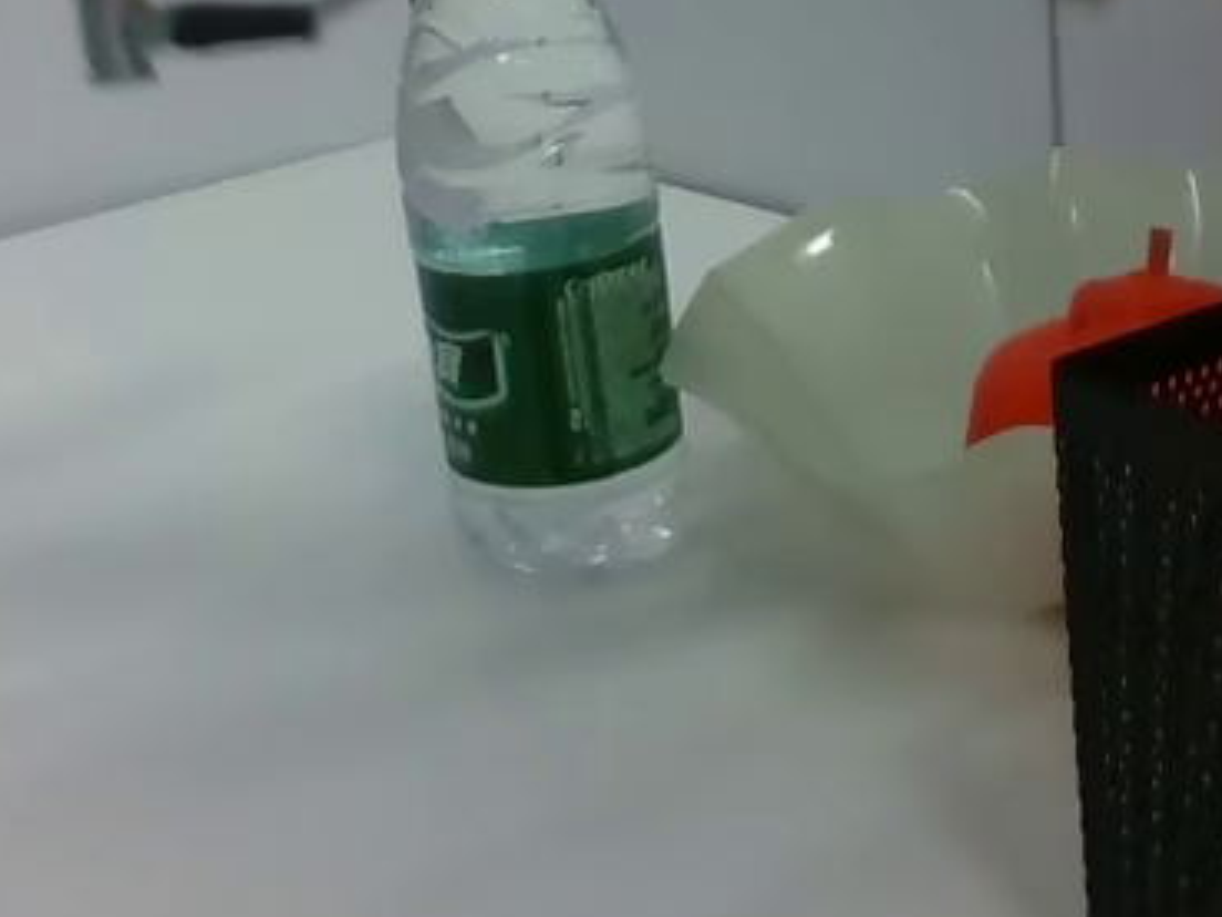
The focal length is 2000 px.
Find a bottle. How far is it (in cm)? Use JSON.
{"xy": [526, 171], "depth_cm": 45.1}
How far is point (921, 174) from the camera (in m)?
0.693
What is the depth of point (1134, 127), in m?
0.608
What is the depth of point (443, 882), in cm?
37.5
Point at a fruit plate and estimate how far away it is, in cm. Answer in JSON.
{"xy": [845, 333], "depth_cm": 54.0}
